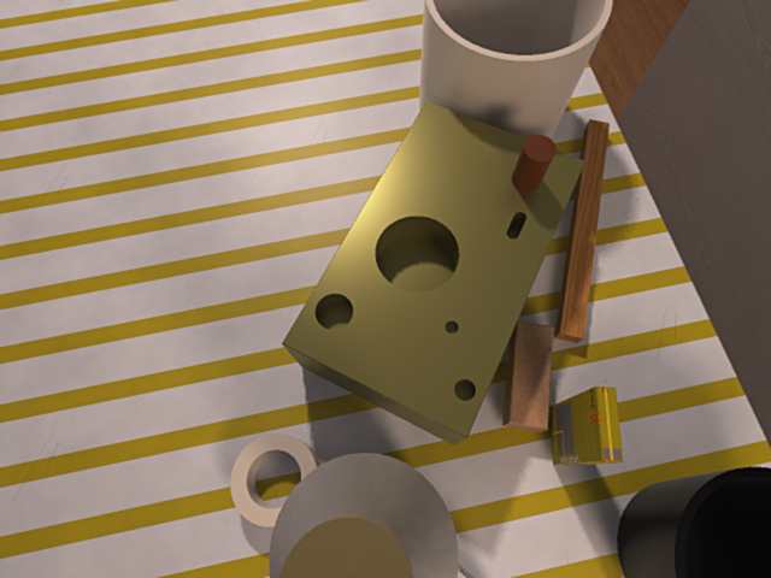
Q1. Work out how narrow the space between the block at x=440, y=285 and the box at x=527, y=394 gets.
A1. 4 millimetres

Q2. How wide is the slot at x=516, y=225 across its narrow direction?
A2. 8 millimetres

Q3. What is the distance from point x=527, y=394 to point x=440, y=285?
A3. 85 millimetres

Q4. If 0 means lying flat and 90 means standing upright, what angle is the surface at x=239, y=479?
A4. 0°

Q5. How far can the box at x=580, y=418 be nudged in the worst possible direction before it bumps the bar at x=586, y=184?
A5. 45 millimetres

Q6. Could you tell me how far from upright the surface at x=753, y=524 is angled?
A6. 5°

